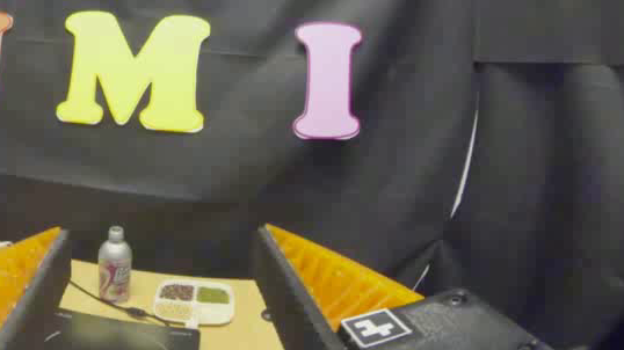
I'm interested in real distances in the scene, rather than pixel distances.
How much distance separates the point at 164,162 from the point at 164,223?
0.18 metres

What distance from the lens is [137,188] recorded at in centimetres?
84.0

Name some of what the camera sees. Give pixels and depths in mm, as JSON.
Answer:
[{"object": "divided dish", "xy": [194, 300], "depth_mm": 715}, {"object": "small bottle", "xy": [113, 265], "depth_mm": 612}]

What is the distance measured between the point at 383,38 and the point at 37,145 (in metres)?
0.94

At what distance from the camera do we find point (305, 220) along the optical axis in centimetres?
97.4

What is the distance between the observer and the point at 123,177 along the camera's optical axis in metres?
0.83

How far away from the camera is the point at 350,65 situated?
0.91 m

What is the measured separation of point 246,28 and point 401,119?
48.6 centimetres

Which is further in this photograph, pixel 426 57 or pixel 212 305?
pixel 426 57

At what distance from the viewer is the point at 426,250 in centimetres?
110.4

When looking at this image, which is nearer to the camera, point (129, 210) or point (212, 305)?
point (212, 305)

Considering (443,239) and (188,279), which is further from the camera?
(443,239)

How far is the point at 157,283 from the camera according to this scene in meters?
0.76

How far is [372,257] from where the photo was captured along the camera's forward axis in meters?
1.06

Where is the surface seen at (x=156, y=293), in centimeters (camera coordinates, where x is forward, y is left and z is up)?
(71.1, 29.3, -29.8)

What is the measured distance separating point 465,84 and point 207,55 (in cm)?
74.0

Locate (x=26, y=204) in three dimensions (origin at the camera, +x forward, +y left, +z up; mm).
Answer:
(762, 707, -128)

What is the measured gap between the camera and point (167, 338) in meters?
0.55
